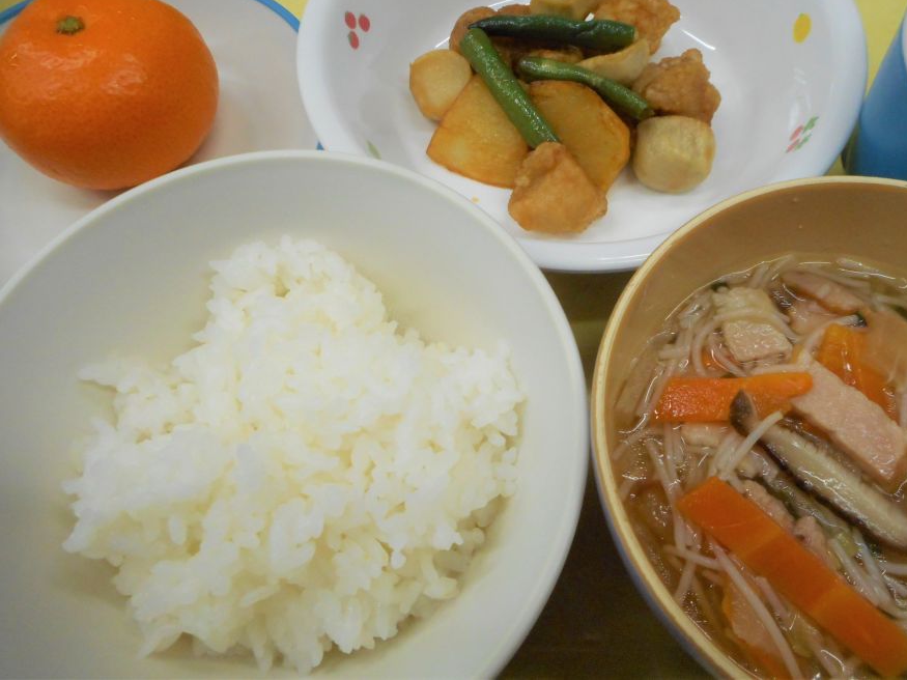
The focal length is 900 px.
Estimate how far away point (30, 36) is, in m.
0.220
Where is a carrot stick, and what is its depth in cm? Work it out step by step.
Pixel: (724, 393)
Opposite edges: (655, 407), (813, 383)
Span in the image = √((813 − 655)² + (407 − 383)²) = 160 px
Real span ≈ 3.1 cm
Depth = focal length × real span / span in the image = 900 × 3.1 / 160 = 17.4 cm
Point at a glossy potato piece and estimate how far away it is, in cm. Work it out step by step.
Pixel: (478, 138)
Opposite edges: (455, 100), (507, 187)
Span in the image = √((507 − 455)² + (187 − 100)²) = 101 px
Real span ≈ 2.8 cm
Depth = focal length × real span / span in the image = 900 × 2.8 / 101 = 25.0 cm
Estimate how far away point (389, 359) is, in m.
0.182
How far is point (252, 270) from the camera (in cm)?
18.8
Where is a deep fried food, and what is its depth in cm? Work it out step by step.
Pixel: (555, 193)
Opposite edges: (519, 167), (592, 221)
Span in the image = √((592 − 519)² + (221 − 167)²) = 91 px
Real span ≈ 2.3 cm
Depth = focal length × real span / span in the image = 900 × 2.3 / 91 = 22.7 cm
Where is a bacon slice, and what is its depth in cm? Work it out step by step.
Pixel: (855, 426)
Opposite edges: (805, 368), (904, 476)
Span in the image = √((904 − 805)² + (476 − 368)²) = 147 px
Real span ≈ 2.8 cm
Depth = focal length × real span / span in the image = 900 × 2.8 / 147 = 17.1 cm
